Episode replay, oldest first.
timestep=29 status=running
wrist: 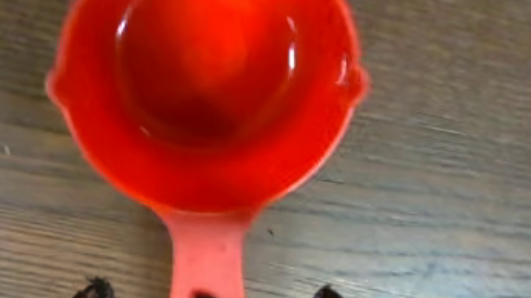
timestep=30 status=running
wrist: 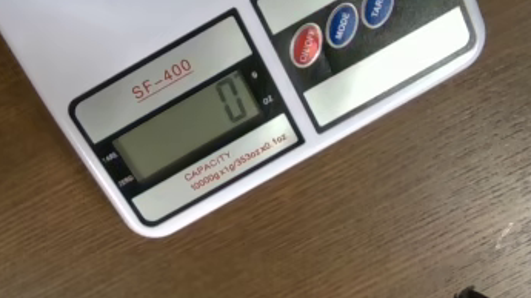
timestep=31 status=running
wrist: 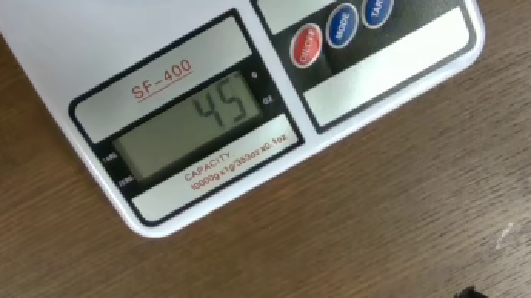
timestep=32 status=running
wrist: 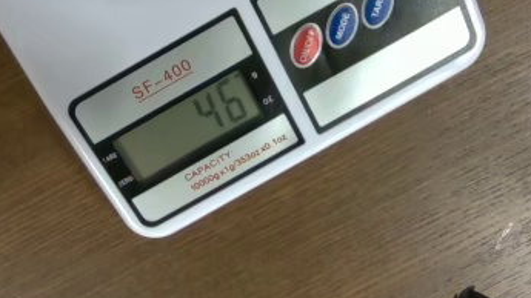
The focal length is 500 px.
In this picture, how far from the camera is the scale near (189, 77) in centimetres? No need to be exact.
~17 cm
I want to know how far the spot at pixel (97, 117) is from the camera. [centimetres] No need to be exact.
~17 cm
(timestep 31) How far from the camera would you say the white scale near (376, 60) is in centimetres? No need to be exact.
~19 cm
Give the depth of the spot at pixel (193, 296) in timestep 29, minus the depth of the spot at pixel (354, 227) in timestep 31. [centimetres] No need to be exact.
-10 cm
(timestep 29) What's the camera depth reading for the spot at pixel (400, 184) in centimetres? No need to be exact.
~14 cm
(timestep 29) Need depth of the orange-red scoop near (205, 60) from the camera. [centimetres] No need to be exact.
~12 cm
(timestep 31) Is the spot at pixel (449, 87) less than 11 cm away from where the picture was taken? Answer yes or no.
No
